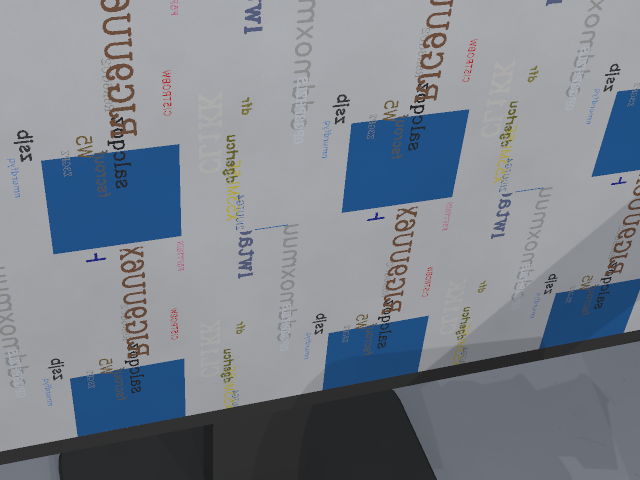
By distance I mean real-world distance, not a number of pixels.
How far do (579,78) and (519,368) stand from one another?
1.019 feet

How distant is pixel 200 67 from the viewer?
396 millimetres

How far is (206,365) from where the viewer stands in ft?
1.666

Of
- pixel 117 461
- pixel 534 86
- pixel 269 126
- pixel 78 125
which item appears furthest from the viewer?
pixel 117 461

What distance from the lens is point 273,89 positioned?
0.413m

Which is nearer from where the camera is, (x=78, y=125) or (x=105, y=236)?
(x=78, y=125)

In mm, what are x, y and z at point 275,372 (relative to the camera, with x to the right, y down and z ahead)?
(-23, 67, 527)

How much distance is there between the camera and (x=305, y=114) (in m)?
0.426

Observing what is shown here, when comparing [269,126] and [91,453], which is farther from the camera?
[91,453]

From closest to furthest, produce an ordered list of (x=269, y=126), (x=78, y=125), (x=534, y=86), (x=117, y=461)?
(x=78, y=125)
(x=269, y=126)
(x=534, y=86)
(x=117, y=461)

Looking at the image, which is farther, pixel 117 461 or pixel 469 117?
pixel 117 461

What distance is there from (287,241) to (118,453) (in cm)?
23.5

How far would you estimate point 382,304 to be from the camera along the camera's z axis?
517 millimetres

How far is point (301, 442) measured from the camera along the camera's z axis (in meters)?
0.589

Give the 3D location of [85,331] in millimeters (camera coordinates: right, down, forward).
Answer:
(-106, 41, 469)

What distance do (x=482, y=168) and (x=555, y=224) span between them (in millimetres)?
64

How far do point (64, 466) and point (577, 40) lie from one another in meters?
0.387

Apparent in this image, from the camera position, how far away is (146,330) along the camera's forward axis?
0.480 m

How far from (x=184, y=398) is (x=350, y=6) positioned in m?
0.222

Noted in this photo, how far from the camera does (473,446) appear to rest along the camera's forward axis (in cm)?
66.8

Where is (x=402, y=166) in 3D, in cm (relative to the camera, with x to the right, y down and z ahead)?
(3.6, -3.2, 46.0)

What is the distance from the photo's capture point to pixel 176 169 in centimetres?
42.4

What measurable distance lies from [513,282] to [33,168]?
0.254 m
